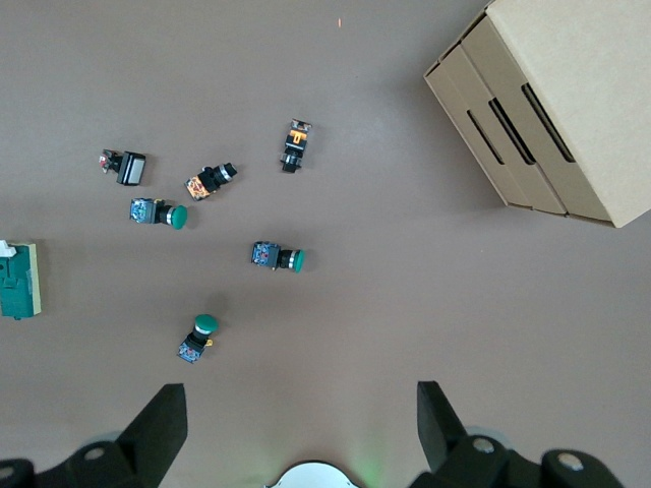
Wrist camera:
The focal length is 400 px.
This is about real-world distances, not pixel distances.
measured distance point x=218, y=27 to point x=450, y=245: 48.6 centimetres.
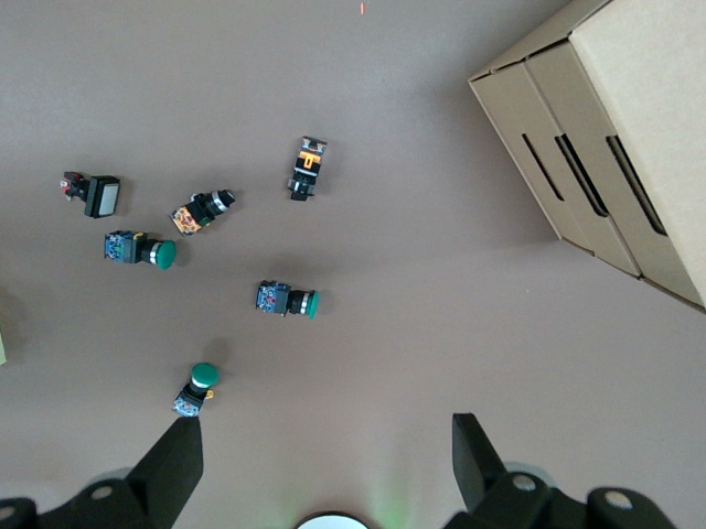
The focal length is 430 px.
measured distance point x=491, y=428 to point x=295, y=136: 51.5 centimetres.
